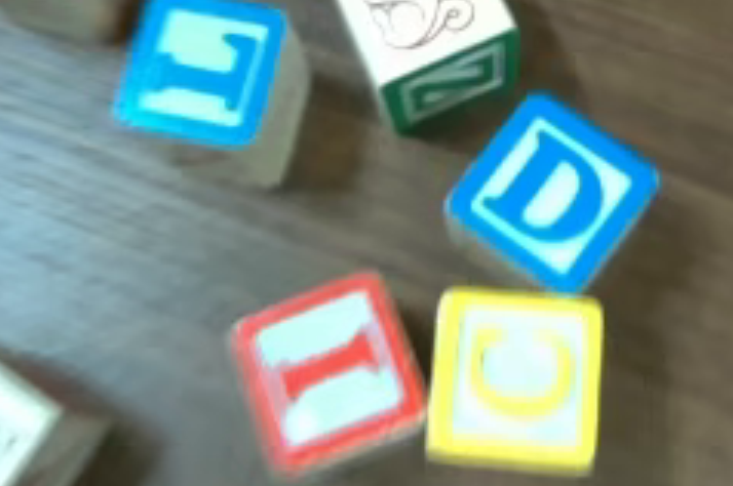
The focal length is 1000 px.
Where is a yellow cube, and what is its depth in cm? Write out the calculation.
Position in the image: (518, 346)
Opposite edges: (509, 467), (524, 292)
Span in pixels = sqrt((524 - 509)^2 + (467 - 292)^2) = 176 px
True span: about 3.1 cm
Distance from the camera = focal length * true span / span in pixels = 1000 * 3.1 / 176 = 17.6 cm
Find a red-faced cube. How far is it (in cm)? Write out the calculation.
Position in the image: (334, 392)
Opposite edges: (250, 403), (407, 347)
Span in pixels = sqrt((407 - 250)^2 + (403 - 347)^2) = 167 px
True span: about 3.1 cm
Distance from the camera = focal length * true span / span in pixels = 1000 * 3.1 / 167 = 18.6 cm
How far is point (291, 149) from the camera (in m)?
0.228
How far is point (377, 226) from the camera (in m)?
0.222
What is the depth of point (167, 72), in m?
0.203
